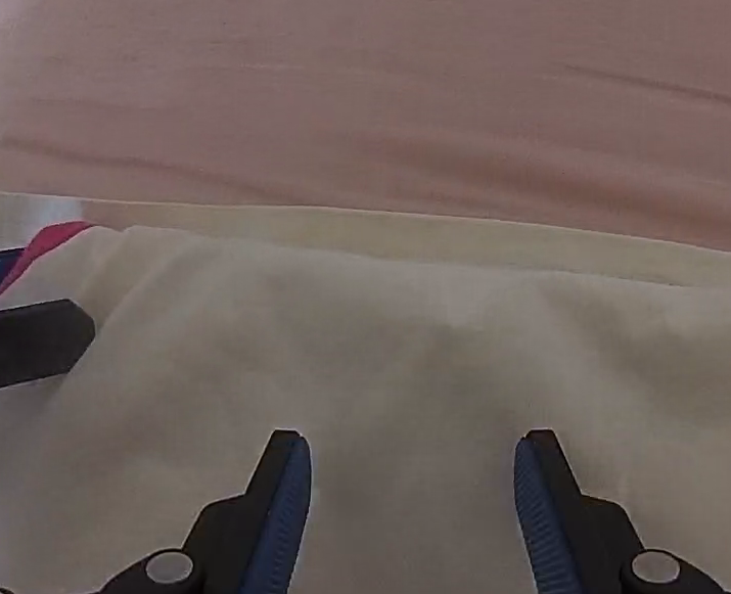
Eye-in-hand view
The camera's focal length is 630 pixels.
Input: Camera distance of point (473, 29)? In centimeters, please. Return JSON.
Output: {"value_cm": 21.2}
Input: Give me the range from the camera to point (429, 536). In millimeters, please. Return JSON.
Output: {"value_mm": 134}
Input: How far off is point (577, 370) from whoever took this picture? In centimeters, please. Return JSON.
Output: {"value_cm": 13.6}
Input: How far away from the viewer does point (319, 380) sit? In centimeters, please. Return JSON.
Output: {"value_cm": 15.7}
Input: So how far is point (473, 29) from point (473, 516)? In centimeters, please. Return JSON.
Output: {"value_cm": 16.6}
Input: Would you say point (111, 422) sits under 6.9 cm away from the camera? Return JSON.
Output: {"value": false}
